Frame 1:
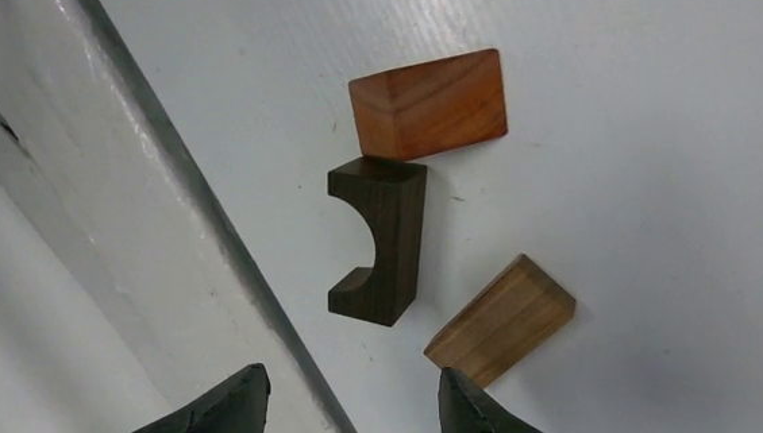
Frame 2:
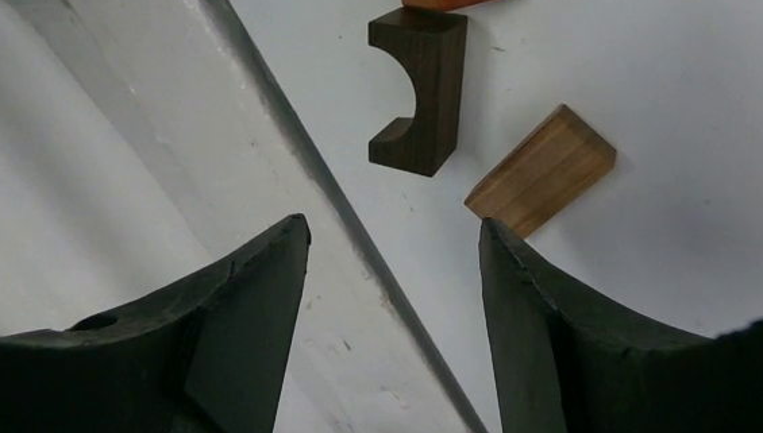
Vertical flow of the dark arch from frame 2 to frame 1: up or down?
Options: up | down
down
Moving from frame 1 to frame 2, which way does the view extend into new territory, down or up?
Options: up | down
down
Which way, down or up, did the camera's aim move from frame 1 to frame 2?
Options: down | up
down
